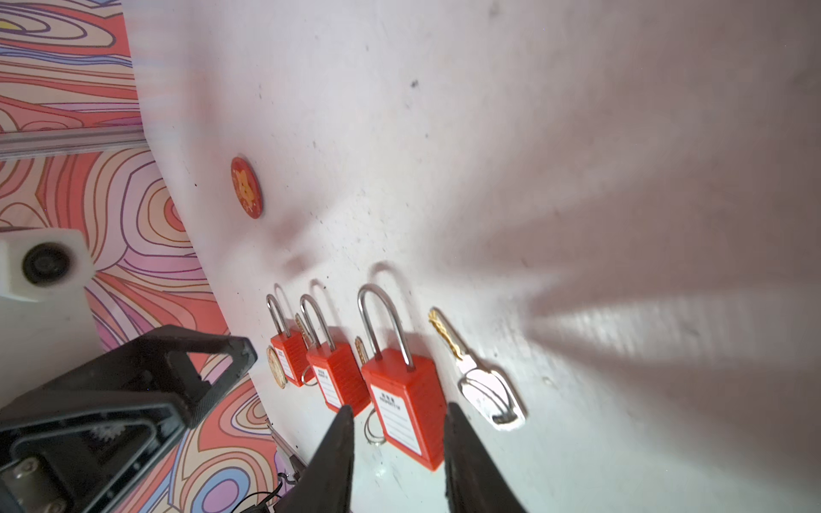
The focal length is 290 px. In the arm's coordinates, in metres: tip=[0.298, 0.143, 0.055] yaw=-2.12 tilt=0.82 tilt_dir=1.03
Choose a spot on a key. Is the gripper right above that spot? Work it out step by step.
Key: at (485, 389)
Going straight down, the gripper lands at: (467, 348)
Offset right in the picture ~ 0.011 m
Offset up in the picture ~ -0.014 m
Picture right, in the arm's axes = (cos(yaw), sin(yaw)) = (cos(-2.12), sin(-2.12)) = (-0.522, -0.853)
Picture up, in the arm's axes = (-sin(yaw), cos(yaw)) = (0.853, -0.522)
Move = offset right * picture right + offset up * picture up = 0.011 * (-0.522, -0.853) + (-0.014) * (0.853, -0.522) = (-0.018, -0.002) m
Goal = tip + move = (0.298, 0.143) + (-0.018, -0.002) = (0.280, 0.141) m
Distance to move = sqrt((-0.018)**2 + (-0.002)**2) = 0.018 m
Lined up (within 0.02 m)? 0.018 < 0.02, so yes
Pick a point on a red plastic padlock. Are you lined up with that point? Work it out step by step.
Red plastic padlock: at (289, 344)
Going straight down, the gripper lands at: (467, 348)
Offset right in the picture ~ -0.172 m
Offset up in the picture ~ -0.106 m
Picture right, in the arm's axes = (cos(yaw), sin(yaw)) = (cos(-2.12), sin(-2.12)) = (-0.522, -0.853)
Picture up, in the arm's axes = (-sin(yaw), cos(yaw)) = (0.853, -0.522)
Move = offset right * picture right + offset up * picture up = -0.172 * (-0.522, -0.853) + (-0.106) * (0.853, -0.522) = (-0.001, 0.202) m
Goal = tip + move = (0.298, 0.143) + (-0.001, 0.202) = (0.297, 0.345) m
Distance to move = sqrt((-0.001)**2 + 0.202**2) = 0.202 m
Lined up (within 0.02 m)? 0.202 >= 0.02, so no
